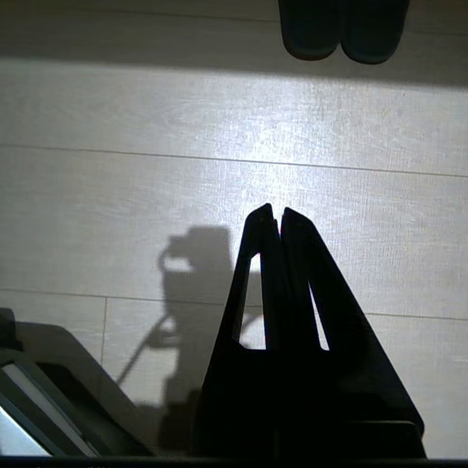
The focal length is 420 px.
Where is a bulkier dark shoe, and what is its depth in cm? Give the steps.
Position in the image: (364, 30)
Edges: (344, 27), (402, 33)
Span in pixels = √((402 − 344)² + (33 − 27)²) = 58 px
True span ≈ 7.8 cm
Distance = focal length × true span ÷ span in pixels = 420 × 7.8 ÷ 58 = 56.5 cm
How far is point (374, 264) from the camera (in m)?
0.568
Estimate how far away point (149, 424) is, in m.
0.563
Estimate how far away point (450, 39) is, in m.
0.576
